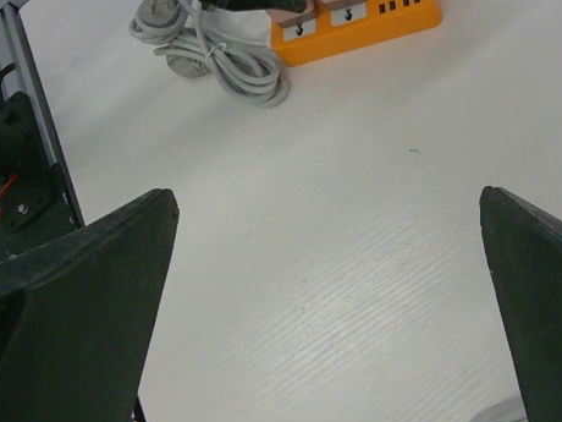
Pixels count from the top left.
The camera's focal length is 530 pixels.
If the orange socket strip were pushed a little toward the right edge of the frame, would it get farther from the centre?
Yes.
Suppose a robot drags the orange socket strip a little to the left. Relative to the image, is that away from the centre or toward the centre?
Toward the centre.
